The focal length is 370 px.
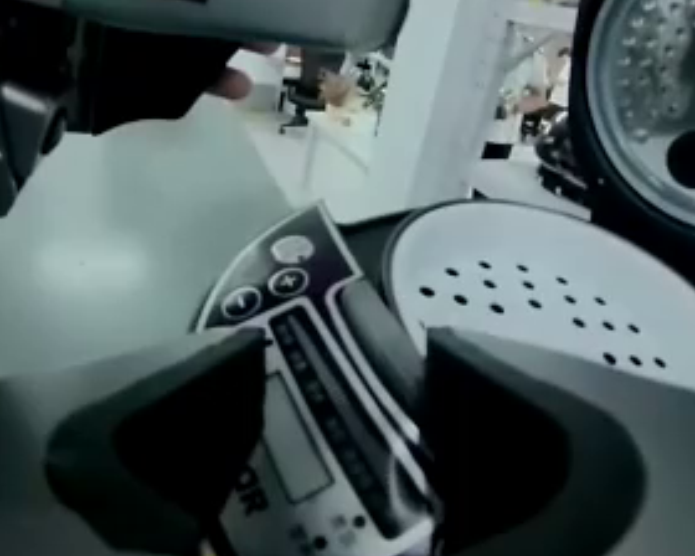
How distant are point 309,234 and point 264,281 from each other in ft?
0.115

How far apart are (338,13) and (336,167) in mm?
2205

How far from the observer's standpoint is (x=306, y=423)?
0.119 meters

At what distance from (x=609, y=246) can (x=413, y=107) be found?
75.4 centimetres

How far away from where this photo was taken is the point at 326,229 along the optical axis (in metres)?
0.184

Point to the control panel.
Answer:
(309, 405)

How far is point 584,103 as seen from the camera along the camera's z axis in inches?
10.91

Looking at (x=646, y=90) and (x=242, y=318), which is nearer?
(x=242, y=318)

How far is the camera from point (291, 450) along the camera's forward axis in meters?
0.123

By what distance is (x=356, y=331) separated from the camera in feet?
0.452

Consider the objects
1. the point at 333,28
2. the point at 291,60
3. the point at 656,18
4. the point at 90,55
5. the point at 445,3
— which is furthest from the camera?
the point at 291,60

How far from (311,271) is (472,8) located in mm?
866

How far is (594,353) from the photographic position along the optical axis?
0.239m

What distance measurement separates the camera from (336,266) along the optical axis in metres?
0.162

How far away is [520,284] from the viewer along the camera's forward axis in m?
0.289

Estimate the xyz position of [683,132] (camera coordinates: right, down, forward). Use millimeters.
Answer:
(272, -93, 226)

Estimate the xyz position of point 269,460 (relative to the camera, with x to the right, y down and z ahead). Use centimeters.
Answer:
(-2.5, 6.2, 12.8)

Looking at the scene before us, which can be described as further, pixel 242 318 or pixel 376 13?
pixel 242 318
